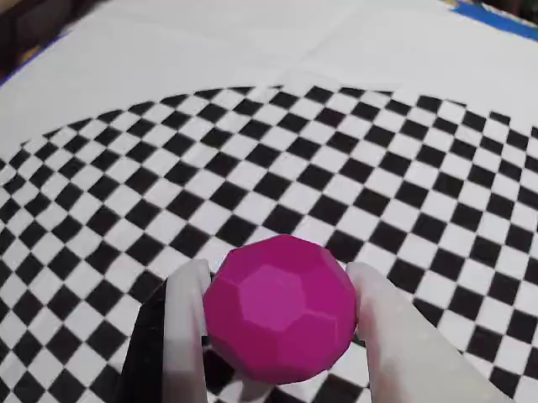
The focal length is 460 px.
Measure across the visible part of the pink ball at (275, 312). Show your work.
Physical span ≈ 3.7 cm
Opposite edges: (208, 334), (353, 288)
Apparent span = √((353 - 208)² + (334 - 288)²) = 152 px
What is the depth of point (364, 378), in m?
0.213
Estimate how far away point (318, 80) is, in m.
0.373
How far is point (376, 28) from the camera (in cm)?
43.6
